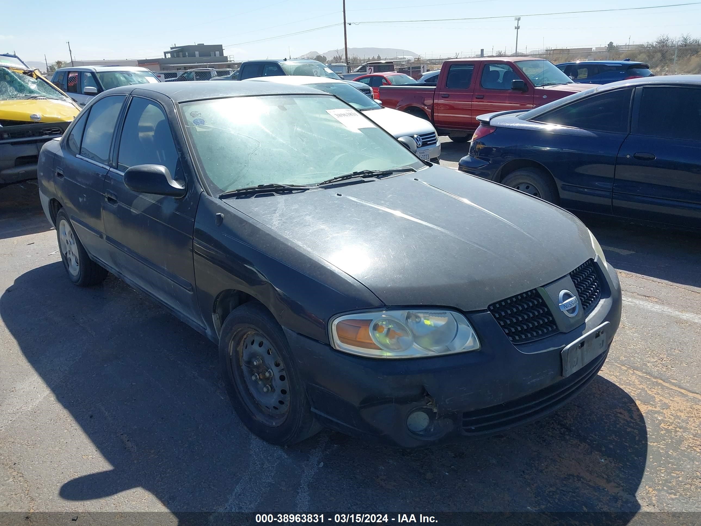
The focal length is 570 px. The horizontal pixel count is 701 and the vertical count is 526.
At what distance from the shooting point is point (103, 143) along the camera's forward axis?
13.9 feet

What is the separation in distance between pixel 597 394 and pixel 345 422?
5.33 ft

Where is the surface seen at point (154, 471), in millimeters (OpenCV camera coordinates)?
(-941, 1000, 2720)

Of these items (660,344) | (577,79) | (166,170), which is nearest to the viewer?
(166,170)

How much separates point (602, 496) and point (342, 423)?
1.16 meters

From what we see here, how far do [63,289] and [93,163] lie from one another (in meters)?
1.40

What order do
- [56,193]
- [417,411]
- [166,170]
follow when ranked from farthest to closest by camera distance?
[56,193], [166,170], [417,411]

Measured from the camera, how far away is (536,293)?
252 centimetres

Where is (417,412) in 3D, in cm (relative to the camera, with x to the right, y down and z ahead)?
(27, 61, 230)

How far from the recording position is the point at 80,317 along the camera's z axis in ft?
14.6

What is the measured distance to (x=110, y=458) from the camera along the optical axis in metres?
2.83

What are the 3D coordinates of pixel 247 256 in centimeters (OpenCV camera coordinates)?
(-49, -3, 272)

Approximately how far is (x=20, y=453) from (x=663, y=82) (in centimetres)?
588

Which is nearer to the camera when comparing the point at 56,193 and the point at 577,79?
the point at 56,193

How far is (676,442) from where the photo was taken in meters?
2.78

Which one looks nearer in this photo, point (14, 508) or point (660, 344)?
point (14, 508)

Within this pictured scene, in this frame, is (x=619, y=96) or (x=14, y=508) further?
(x=619, y=96)

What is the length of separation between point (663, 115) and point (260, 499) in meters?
4.96

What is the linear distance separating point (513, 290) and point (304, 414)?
108cm

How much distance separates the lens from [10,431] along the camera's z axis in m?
3.09

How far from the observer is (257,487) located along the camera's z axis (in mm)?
2580

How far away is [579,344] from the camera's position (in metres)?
2.52

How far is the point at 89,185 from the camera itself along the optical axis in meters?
4.22
